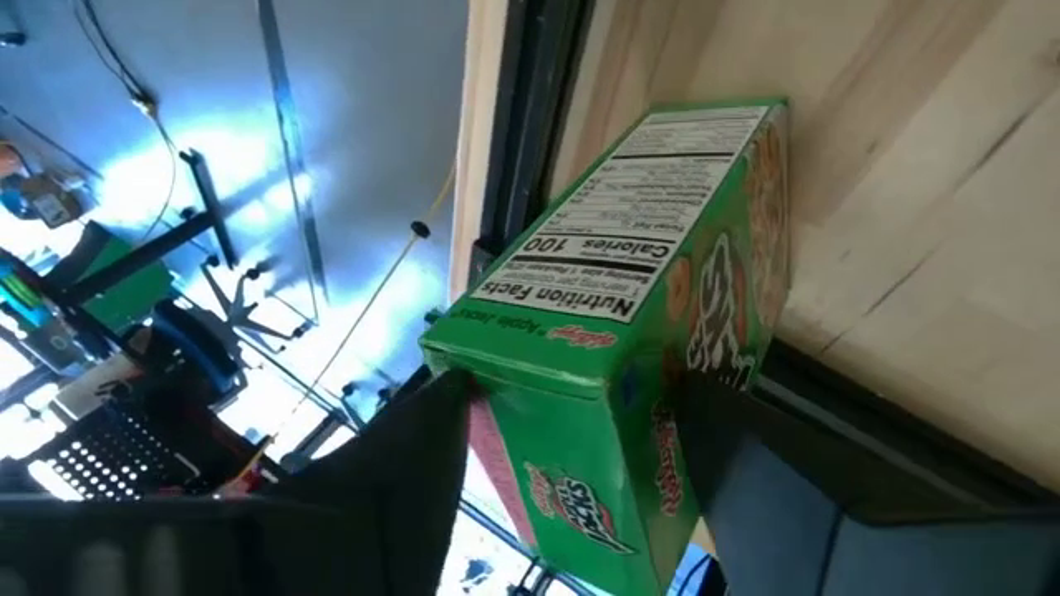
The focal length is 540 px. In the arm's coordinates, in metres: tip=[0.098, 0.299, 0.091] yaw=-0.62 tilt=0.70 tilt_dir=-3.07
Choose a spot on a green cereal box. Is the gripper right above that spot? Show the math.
Green cereal box: at (663, 298)
Spot straight below the gripper: (583, 396)
Error right in the image ≈ 0.009 m
Error up in the image ≈ 0.025 m
Image right, in the arm's axes = (cos(yaw), sin(yaw)) = (cos(-0.62), sin(-0.62)) = (0.814, -0.581)
Image up, in the arm's axes = (-sin(yaw), cos(yaw)) = (0.581, 0.814)
Move = error right × image right + error up × image up = 0.009 × (0.814, -0.581) + 0.025 × (0.581, 0.814) = (0.022, 0.015) m
Target = tip + move = (0.098, 0.299) + (0.022, 0.015) = (0.120, 0.314) m
Distance to move = √(0.022² + 0.015²) = 0.027 m
Lined up (within 0.02 m)? 0.027 ≥ 0.02, so no
